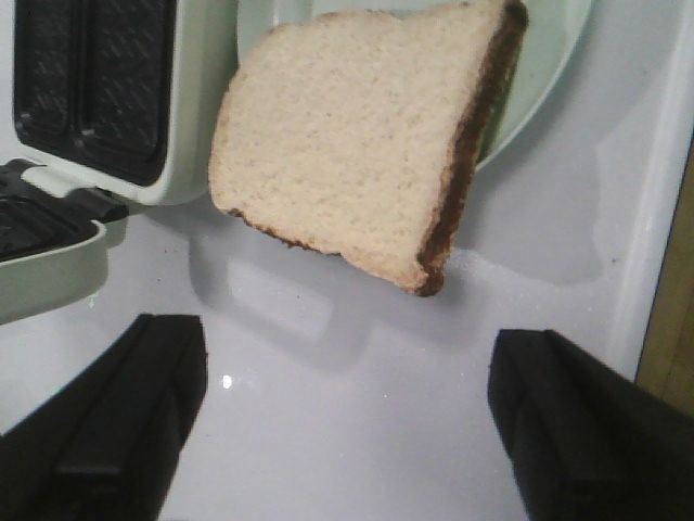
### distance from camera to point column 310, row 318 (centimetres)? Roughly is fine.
29 cm

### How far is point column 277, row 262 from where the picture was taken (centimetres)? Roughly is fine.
31 cm

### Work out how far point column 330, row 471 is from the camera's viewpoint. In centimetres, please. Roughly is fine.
29 cm

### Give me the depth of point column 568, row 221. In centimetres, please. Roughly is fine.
19 cm

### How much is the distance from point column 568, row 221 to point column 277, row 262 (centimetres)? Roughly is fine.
17 cm

